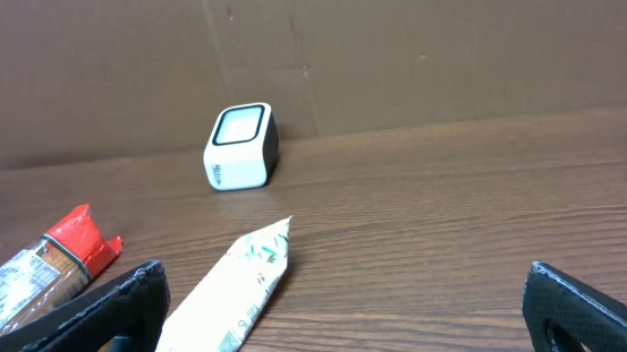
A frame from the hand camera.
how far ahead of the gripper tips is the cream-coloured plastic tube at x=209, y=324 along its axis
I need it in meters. The cream-coloured plastic tube at x=209, y=324 is 0.125 m ahead.
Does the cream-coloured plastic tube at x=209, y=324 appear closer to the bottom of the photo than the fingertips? Yes.
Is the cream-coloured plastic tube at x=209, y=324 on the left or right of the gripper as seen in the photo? Left, no doubt.
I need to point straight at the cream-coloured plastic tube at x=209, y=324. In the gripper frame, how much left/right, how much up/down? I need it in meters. You'd move 0.104 m left and 0.168 m down.
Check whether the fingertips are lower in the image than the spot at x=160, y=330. No.
